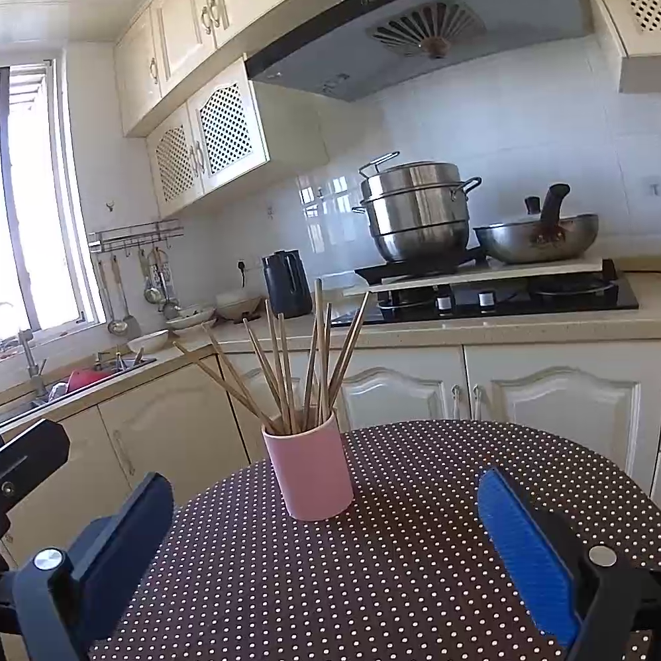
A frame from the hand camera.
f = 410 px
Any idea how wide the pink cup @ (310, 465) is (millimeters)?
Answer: 78 millimeters
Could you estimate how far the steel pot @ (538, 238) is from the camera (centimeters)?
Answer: 74.4 centimeters
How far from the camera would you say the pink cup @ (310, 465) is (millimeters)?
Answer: 417 millimeters
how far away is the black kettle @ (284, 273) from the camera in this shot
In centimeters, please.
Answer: 136.8 centimeters
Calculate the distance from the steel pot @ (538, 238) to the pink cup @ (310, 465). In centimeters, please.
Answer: 67.0 centimeters
